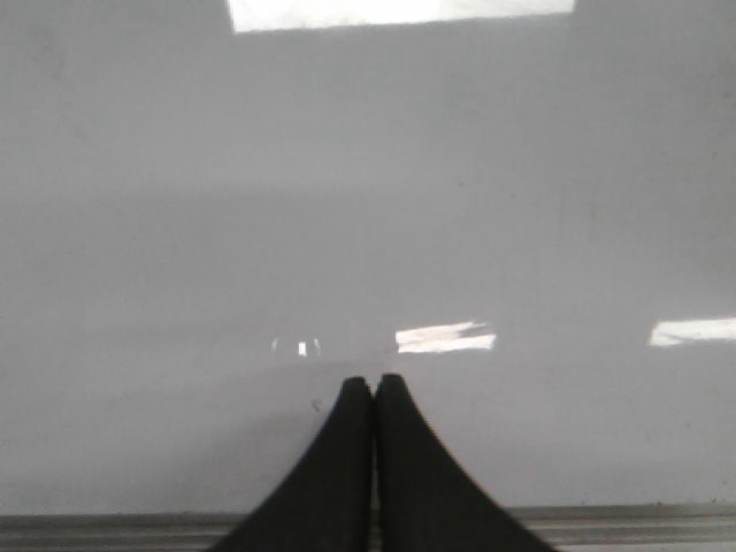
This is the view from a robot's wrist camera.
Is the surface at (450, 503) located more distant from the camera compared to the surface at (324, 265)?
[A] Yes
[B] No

B

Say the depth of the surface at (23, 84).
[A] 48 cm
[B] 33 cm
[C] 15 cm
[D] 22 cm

C

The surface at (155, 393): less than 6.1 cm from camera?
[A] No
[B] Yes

A

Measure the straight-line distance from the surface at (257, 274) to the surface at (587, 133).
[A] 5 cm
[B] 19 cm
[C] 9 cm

C

